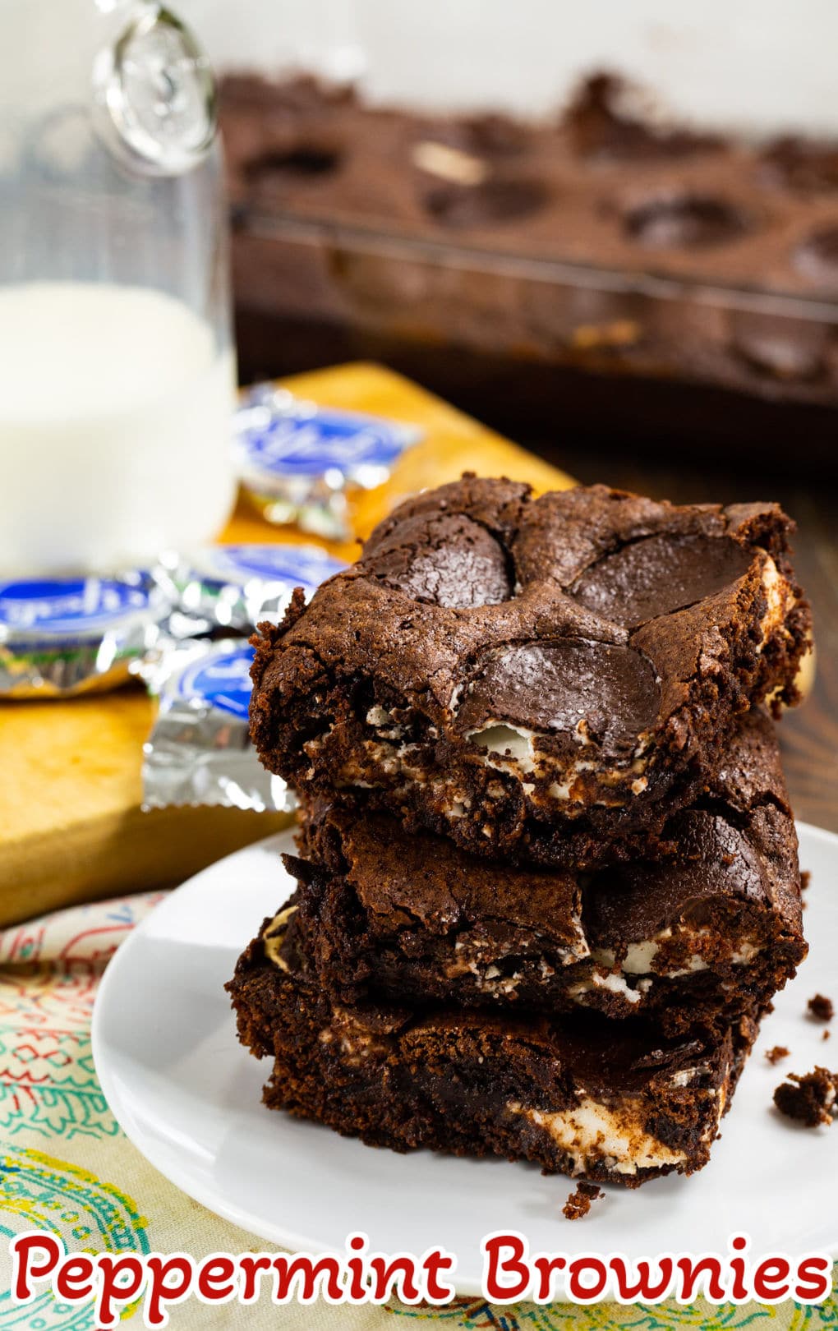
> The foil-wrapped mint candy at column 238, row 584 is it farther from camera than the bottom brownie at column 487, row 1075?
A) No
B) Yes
B) Yes
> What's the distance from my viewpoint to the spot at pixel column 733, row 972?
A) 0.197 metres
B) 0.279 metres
B) 0.279 metres
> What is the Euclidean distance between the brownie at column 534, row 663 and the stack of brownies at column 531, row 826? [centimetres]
2.1 centimetres.
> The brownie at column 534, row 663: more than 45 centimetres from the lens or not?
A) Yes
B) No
B) No
